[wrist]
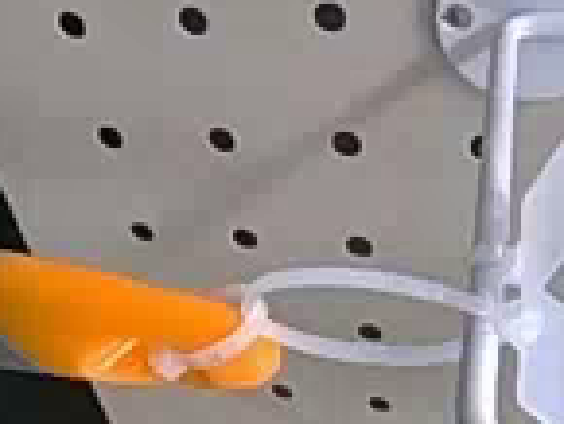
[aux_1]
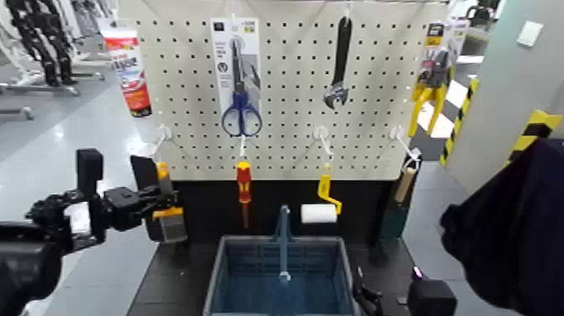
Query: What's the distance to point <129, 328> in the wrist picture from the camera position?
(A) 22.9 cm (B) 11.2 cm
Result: B
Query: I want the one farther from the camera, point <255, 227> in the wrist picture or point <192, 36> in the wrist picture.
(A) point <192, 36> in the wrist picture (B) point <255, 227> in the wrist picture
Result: B
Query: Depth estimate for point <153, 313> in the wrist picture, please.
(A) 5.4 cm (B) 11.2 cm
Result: B
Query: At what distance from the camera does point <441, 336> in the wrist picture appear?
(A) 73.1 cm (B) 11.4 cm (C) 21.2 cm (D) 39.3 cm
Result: C
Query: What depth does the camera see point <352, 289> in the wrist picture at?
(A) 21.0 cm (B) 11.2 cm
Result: A
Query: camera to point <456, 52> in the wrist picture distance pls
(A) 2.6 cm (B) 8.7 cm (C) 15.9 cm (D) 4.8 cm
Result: C
